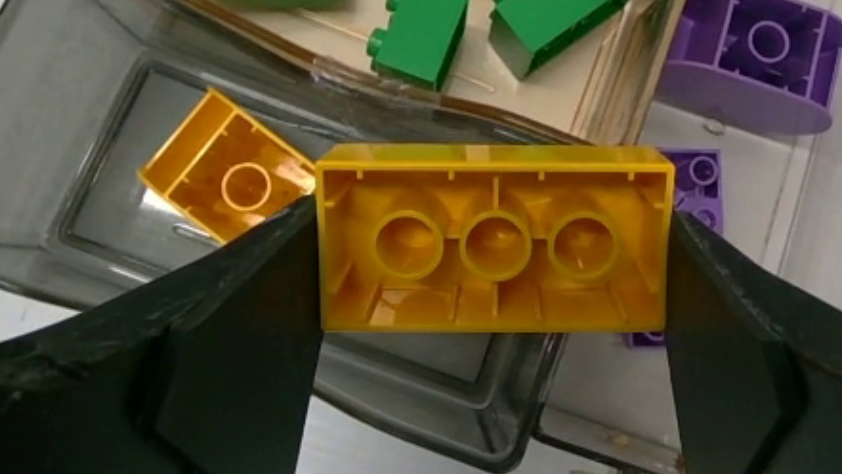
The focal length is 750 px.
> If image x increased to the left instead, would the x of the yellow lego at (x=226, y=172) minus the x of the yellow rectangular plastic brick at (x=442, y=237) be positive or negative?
Positive.
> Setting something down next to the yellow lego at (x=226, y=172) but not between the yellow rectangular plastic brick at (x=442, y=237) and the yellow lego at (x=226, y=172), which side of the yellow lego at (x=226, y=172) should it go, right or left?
Left.
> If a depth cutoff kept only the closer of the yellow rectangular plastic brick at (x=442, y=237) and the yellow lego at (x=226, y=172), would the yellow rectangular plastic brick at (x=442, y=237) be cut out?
No.
